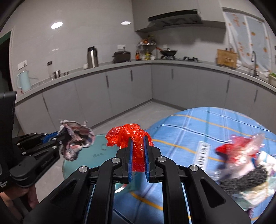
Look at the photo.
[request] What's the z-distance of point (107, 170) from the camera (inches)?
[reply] The depth is 2.5 inches.
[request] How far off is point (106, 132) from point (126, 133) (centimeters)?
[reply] About 125.6 centimeters apart.
